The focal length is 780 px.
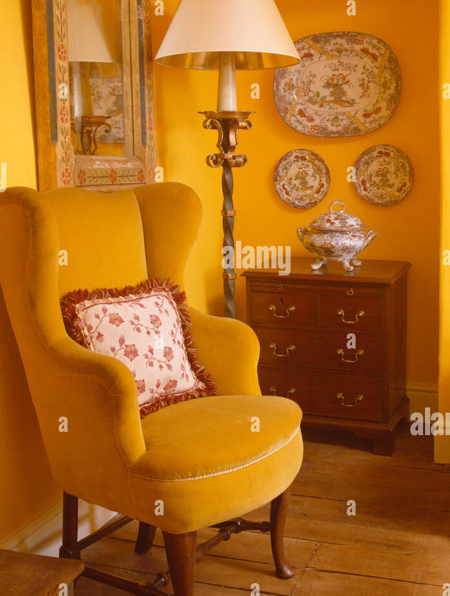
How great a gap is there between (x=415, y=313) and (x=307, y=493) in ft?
3.78

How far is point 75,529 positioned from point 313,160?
2.15m

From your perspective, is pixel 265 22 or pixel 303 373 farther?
pixel 303 373

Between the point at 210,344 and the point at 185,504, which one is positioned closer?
the point at 185,504

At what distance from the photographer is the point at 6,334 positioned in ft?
7.81

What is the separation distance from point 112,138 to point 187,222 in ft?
1.54

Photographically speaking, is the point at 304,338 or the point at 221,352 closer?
the point at 221,352

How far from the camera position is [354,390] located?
3366 millimetres

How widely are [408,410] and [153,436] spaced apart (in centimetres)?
198

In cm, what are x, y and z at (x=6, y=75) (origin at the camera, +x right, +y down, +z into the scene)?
(-65, -66, 234)

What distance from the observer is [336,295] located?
3333mm

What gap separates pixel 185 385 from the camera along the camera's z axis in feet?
8.02

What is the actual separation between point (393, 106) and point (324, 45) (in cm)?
44

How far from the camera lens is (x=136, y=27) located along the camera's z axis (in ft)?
9.71

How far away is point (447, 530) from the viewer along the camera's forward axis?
2.68 meters

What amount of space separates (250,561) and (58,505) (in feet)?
2.17

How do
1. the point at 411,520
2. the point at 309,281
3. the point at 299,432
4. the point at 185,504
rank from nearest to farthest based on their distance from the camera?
the point at 185,504 → the point at 299,432 → the point at 411,520 → the point at 309,281

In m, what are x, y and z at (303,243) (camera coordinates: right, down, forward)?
(0.35, -0.24, 3.44)

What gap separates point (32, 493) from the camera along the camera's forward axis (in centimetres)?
250

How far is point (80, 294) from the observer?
2332 mm

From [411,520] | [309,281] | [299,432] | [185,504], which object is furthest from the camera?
[309,281]

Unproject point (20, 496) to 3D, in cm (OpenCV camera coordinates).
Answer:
(-63, 61, 245)

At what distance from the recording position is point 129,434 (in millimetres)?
1990
